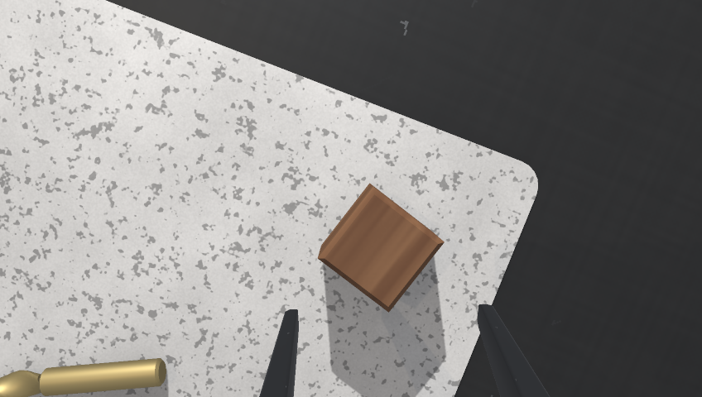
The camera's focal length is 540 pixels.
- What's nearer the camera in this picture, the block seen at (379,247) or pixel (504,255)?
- It's the block seen at (379,247).
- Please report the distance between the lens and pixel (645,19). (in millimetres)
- The camera is 174 millimetres from pixel (645,19).
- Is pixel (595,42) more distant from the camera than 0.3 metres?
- Nope
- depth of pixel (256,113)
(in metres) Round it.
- Approximately 0.17 metres.
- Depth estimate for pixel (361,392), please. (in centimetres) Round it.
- 18 centimetres or so.
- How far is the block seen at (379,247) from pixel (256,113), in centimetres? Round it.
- Looks like 6 centimetres.
